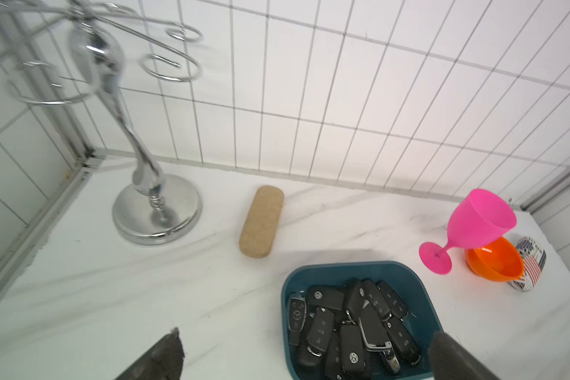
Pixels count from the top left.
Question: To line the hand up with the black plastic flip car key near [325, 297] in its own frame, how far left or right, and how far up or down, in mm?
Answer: The alignment correction needed for the black plastic flip car key near [325, 297] in the tool frame is 48mm to the right and 218mm down.

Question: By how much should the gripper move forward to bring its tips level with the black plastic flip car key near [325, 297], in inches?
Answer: 9.0in forward.

